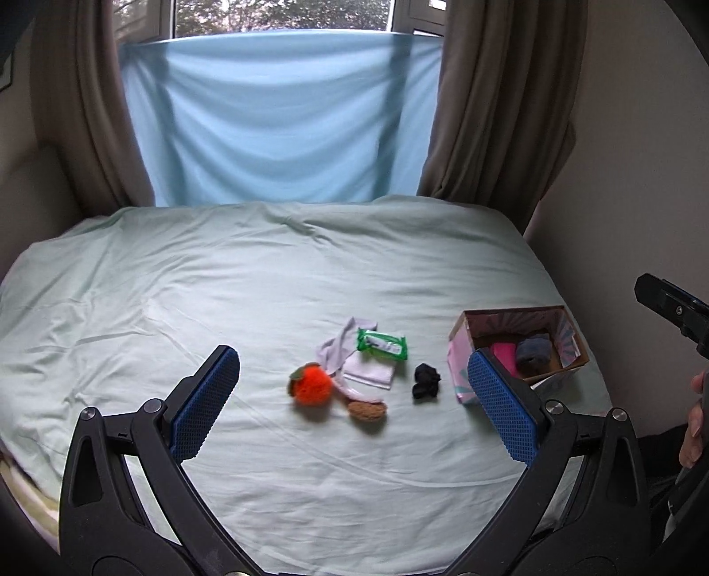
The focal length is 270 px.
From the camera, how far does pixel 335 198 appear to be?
42.82 inches

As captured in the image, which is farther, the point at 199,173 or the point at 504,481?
the point at 199,173

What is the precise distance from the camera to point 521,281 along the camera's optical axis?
0.71m

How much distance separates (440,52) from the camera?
0.69m

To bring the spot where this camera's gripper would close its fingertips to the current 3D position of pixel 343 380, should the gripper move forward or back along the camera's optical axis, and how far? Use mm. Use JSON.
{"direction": "forward", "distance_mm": 347}

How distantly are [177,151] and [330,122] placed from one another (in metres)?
0.61

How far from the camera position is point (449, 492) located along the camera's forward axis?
334 mm

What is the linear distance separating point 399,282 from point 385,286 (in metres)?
0.04

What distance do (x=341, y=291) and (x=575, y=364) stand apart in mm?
557

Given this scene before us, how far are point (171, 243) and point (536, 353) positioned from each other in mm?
984

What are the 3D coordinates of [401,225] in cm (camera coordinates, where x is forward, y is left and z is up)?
(78.6, -13.6, 15.4)

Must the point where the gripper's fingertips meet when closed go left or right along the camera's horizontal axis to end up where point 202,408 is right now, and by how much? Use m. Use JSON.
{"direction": "left", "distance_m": 0.051}

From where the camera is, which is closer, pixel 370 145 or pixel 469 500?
pixel 469 500

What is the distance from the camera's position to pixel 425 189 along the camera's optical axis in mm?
916

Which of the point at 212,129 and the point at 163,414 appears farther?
the point at 212,129

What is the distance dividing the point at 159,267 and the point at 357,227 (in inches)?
22.54

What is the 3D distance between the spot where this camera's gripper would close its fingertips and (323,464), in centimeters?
36.0

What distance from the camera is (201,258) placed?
649mm

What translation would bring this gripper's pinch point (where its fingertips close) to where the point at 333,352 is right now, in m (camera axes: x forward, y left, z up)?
(0.386, 0.042, -0.108)

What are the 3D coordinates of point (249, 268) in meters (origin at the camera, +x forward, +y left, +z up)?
(0.643, 0.261, 0.024)

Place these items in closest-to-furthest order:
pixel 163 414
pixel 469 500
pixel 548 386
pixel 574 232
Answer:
pixel 163 414 → pixel 469 500 → pixel 548 386 → pixel 574 232

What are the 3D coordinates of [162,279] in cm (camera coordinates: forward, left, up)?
(58.2, 49.7, -0.3)

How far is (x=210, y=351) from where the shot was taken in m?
0.48

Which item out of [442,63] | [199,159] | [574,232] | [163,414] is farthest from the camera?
[199,159]

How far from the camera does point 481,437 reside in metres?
0.41

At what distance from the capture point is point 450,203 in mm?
889

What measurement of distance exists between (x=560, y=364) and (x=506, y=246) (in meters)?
0.44
